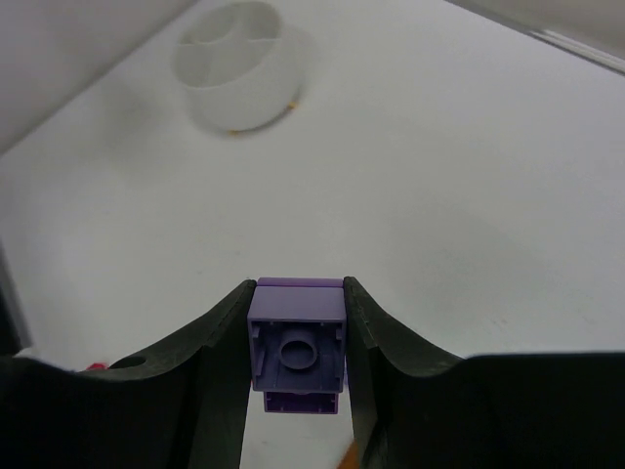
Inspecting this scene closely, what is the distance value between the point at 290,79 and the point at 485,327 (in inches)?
13.95

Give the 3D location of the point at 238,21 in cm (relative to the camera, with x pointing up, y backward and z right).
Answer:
(24.5, -43.4, -8.6)

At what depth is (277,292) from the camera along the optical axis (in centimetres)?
13.6

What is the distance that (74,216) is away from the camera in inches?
21.29

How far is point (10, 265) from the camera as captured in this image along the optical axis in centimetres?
53.5

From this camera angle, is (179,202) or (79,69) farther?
(79,69)

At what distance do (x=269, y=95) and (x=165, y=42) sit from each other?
0.335 meters

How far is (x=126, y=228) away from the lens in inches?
19.87

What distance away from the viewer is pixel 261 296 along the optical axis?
133mm

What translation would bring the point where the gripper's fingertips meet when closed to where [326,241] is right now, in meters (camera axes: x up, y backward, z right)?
(0.014, -0.269, 0.018)

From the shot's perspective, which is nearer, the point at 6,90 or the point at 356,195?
the point at 356,195

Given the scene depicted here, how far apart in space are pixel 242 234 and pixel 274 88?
178 mm

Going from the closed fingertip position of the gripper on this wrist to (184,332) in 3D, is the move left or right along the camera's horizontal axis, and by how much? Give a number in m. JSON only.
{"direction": "left", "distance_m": 0.026}

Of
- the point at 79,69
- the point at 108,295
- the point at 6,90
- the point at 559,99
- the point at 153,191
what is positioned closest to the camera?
the point at 559,99

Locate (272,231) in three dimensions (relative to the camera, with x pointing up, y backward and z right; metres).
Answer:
(0.007, -0.441, -0.047)

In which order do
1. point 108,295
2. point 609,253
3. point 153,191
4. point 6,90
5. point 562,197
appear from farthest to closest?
1. point 6,90
2. point 153,191
3. point 108,295
4. point 562,197
5. point 609,253

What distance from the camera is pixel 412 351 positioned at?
0.078m

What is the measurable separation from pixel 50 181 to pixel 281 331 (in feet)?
2.027

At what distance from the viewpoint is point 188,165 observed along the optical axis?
20.52 inches

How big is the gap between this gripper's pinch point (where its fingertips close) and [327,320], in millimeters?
29

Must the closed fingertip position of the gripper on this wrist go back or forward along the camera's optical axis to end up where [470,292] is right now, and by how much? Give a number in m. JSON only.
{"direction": "forward", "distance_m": 0.207}

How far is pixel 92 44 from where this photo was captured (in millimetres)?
644

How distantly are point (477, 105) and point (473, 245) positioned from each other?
0.578 ft

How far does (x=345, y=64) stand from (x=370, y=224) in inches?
9.71

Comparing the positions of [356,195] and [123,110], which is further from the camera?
[123,110]

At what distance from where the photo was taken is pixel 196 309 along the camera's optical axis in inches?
16.73

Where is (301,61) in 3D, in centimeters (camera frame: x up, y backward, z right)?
(25.1, -54.8, -1.9)
